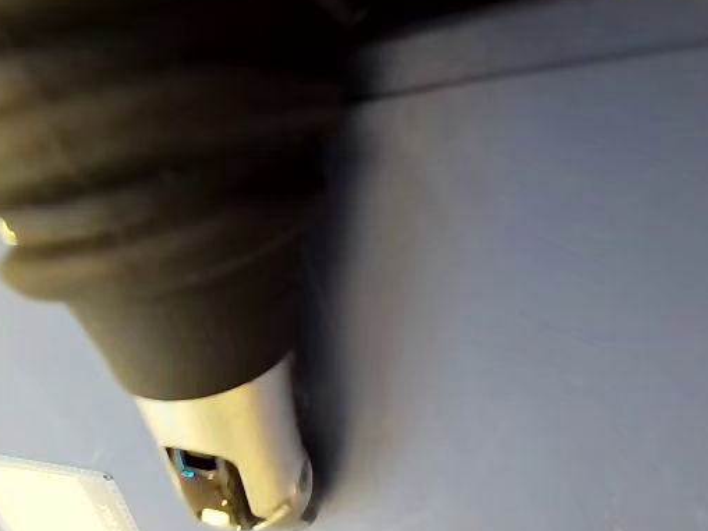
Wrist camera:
Between pixel (x=252, y=331) and pixel (x=652, y=421), which is further from where the shot was taken?
A. pixel (x=252, y=331)
B. pixel (x=652, y=421)

B

what's the gap in depth from pixel (x=98, y=212) to pixel (x=487, y=429)
A. 14 centimeters
B. 9 centimeters

B

Taking pixel (x=134, y=105) as the closer one, how much farther is pixel (x=623, y=11)?
A. 6 centimeters
B. 4 centimeters
C. 3 centimeters
D. 9 centimeters

A

Give the depth of pixel (x=657, y=55) relative to the camera.
A. 12 centimeters
B. 2 centimeters
C. 7 centimeters
D. 3 centimeters

A

